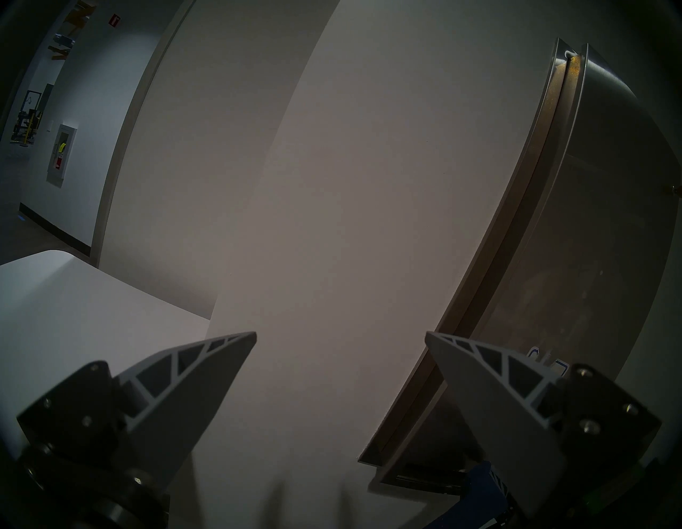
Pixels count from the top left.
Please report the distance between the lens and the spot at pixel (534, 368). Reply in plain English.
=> The depth of the spot at pixel (534, 368) is 6.8cm.
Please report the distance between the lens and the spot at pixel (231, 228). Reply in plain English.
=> The depth of the spot at pixel (231, 228) is 58.6cm.
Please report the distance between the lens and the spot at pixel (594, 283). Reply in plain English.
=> The depth of the spot at pixel (594, 283) is 27.3cm.
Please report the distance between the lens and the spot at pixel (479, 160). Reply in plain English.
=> The depth of the spot at pixel (479, 160) is 29.6cm.
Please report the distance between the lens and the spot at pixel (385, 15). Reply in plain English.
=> The depth of the spot at pixel (385, 15) is 26.0cm.
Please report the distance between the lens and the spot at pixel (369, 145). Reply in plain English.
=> The depth of the spot at pixel (369, 145) is 29.2cm.
